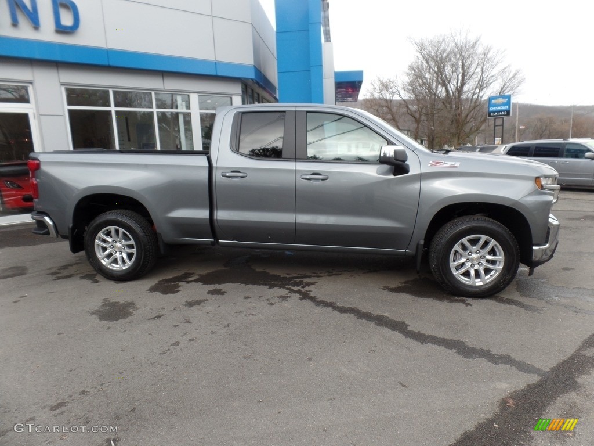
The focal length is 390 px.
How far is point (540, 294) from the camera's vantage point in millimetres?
4219

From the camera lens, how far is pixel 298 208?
4250 millimetres

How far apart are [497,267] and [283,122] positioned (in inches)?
108

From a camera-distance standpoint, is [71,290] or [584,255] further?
[584,255]

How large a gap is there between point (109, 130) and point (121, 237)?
6.74 m

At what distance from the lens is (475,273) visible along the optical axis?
4.09 metres

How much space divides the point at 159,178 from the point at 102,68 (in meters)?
7.23

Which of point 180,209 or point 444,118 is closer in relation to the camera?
point 180,209

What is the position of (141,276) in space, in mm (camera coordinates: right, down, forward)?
(-1927, 657, 4812)

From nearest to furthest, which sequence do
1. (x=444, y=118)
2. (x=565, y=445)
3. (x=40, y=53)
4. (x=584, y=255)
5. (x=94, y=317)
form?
(x=565, y=445) → (x=94, y=317) → (x=584, y=255) → (x=40, y=53) → (x=444, y=118)

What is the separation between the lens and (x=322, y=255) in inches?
227

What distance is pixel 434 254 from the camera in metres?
4.03

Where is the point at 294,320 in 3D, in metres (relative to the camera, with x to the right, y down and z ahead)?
(-0.02, 0.91, 3.65)

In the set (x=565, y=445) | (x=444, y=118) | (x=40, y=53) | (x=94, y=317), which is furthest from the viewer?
(x=444, y=118)

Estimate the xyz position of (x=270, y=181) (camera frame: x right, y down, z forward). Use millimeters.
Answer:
(-294, -453, 4246)

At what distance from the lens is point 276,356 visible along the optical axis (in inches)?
120

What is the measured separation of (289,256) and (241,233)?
146 centimetres

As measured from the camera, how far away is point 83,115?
976 cm

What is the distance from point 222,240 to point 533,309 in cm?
335

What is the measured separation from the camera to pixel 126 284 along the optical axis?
471cm

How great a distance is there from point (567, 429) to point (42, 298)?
16.2ft

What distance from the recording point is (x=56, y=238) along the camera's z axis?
24.5 feet
